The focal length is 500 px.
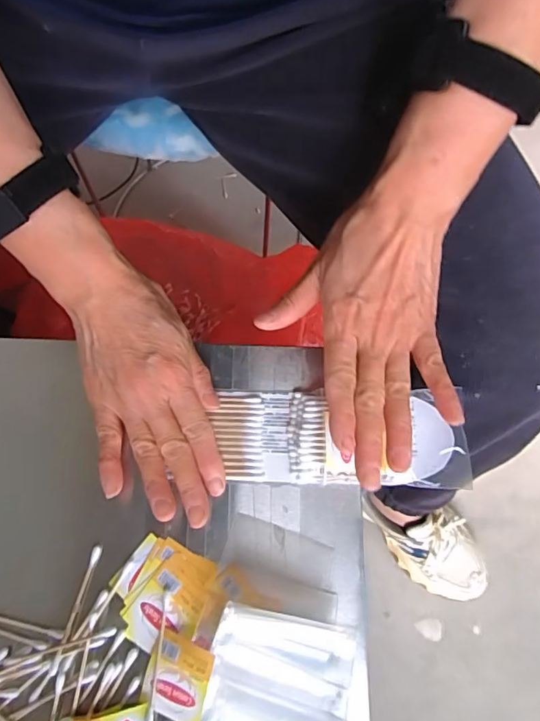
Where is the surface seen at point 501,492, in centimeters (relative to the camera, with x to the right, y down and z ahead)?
(35.7, 20.3, 80.4)

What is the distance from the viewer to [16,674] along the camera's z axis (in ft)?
0.98

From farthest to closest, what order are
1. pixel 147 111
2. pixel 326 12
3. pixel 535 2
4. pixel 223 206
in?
pixel 223 206, pixel 147 111, pixel 326 12, pixel 535 2

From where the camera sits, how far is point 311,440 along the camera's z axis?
13.14 inches

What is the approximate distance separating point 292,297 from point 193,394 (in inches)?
3.61

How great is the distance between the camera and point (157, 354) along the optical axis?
0.32m

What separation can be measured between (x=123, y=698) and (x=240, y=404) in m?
0.19

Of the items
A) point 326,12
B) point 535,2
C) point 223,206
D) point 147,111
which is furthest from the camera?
point 223,206

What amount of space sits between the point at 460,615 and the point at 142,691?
0.61 metres

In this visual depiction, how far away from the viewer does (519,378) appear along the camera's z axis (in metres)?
0.36

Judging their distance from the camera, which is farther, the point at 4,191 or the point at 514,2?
the point at 4,191

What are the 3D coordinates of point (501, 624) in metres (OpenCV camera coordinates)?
(0.330, 0.376, 0.754)

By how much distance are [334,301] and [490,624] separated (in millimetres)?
669

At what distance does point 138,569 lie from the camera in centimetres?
32.0

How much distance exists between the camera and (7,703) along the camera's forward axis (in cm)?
29.5

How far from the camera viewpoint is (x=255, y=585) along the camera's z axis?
1.062 feet

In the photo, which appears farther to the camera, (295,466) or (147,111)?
(147,111)

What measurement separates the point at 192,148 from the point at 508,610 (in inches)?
29.97

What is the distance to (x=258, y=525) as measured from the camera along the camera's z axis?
1.096ft

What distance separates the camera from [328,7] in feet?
1.08

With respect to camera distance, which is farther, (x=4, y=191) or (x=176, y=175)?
(x=176, y=175)

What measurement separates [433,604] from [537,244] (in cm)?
62.7

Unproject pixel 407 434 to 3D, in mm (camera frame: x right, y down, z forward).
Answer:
(79, 42, 298)
